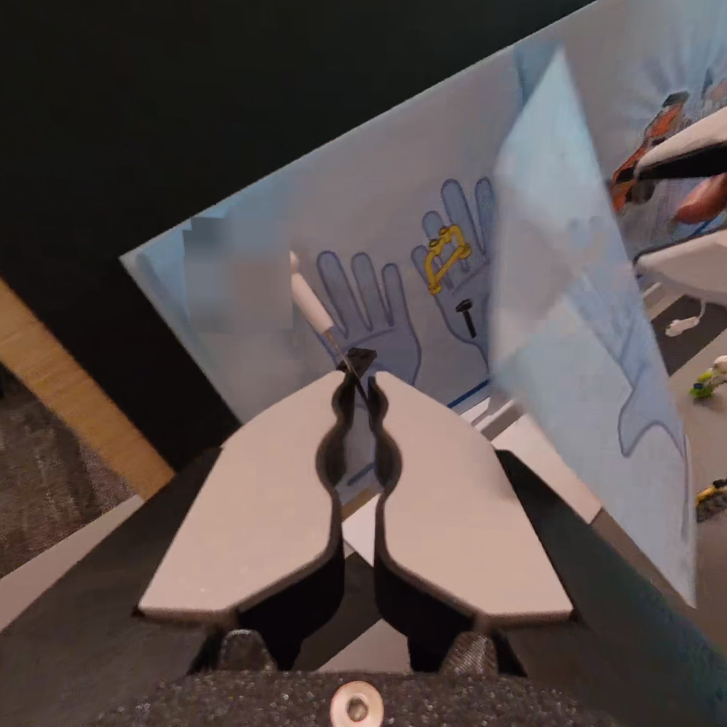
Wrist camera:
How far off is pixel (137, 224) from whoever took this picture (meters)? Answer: approx. 0.109 meters
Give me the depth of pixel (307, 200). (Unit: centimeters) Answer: approx. 12.7 centimeters
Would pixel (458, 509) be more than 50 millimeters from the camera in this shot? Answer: yes
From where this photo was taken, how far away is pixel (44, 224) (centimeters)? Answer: approx. 10.0 centimeters
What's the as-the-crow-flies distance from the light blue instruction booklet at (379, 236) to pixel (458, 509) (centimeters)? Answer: approx. 9.0 centimeters
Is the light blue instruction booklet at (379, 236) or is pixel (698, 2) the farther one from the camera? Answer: pixel (698, 2)
